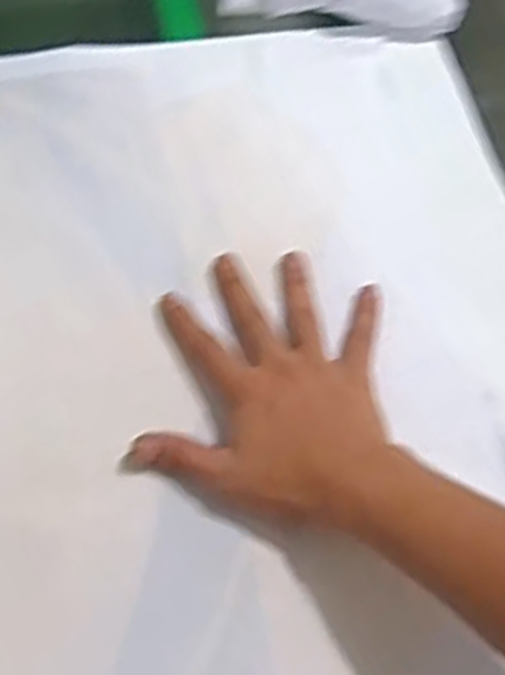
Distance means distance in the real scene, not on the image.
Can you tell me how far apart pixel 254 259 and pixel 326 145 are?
10.9 centimetres

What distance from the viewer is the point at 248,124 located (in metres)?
0.675

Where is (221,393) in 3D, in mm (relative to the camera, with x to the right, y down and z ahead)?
(-19, 33, 585)

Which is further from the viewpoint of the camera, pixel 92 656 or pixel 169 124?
pixel 169 124

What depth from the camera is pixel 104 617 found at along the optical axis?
0.542m

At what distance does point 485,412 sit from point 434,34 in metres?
0.296

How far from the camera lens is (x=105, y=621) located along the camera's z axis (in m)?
0.541

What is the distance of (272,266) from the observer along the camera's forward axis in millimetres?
630

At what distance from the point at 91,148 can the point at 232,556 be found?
292mm

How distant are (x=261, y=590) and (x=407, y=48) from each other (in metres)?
0.405

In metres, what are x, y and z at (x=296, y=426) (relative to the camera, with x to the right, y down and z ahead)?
(0.024, 0.049, 0.545)

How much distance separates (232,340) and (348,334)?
7.4 centimetres

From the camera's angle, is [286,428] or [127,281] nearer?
[286,428]

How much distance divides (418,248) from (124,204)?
20.2cm

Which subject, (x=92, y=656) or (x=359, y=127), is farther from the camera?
(x=359, y=127)

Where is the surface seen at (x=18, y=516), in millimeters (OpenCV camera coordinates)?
(-136, 103, 561)

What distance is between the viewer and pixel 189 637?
54.2 cm

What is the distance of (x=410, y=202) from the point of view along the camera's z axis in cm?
66.3

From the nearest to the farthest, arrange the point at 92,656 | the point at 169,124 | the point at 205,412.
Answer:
1. the point at 92,656
2. the point at 205,412
3. the point at 169,124

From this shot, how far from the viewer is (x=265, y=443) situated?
0.544 m

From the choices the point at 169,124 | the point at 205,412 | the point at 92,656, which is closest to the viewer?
the point at 92,656

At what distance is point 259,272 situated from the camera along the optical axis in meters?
0.628

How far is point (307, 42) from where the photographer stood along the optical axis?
0.707m
